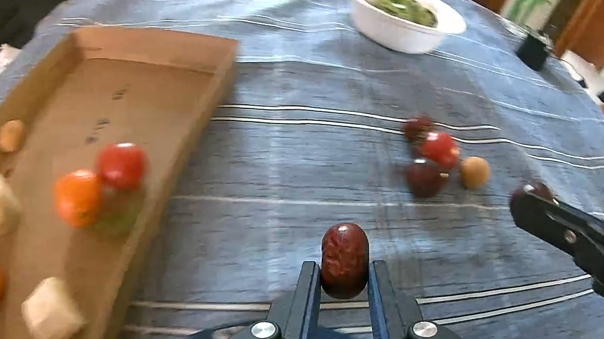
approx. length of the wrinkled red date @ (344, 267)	3.1 centimetres
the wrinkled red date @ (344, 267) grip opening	1.9 centimetres
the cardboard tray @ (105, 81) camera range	21.2 centimetres
